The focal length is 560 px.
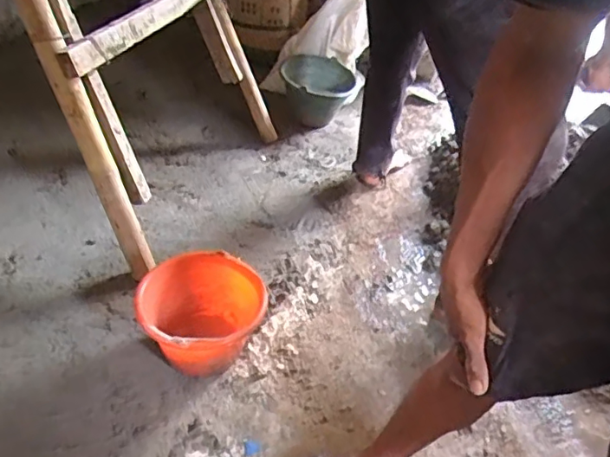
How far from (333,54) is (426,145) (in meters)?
0.483

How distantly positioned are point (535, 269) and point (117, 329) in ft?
3.081

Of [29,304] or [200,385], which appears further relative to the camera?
[29,304]

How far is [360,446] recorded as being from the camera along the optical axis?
1091mm

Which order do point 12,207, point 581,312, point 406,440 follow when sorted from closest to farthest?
point 581,312, point 406,440, point 12,207

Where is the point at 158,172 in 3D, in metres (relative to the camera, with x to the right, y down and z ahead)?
(-0.448, -0.171, 1.715)

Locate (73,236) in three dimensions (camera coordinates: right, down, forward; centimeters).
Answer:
(-59.9, 2.1, 145.2)

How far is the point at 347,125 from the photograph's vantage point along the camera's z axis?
2034 mm

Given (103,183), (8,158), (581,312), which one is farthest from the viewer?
(8,158)

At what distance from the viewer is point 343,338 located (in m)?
1.282

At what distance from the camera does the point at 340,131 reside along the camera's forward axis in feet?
6.565

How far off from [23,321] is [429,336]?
2.957ft

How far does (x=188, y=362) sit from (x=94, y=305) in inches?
12.76

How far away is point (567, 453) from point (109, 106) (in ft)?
3.905

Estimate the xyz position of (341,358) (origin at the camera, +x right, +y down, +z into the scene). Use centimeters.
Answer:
(8.1, 28.7, 123.8)

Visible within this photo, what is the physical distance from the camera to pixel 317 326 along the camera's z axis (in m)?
1.295

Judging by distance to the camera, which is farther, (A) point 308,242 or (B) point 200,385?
(A) point 308,242

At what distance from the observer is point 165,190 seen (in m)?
1.618

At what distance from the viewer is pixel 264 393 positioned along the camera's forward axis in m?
1.139

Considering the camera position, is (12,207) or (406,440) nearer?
(406,440)

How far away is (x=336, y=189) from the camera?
1.695 meters

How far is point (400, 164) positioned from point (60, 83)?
1.078m

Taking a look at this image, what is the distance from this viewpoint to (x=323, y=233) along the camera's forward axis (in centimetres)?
153.5
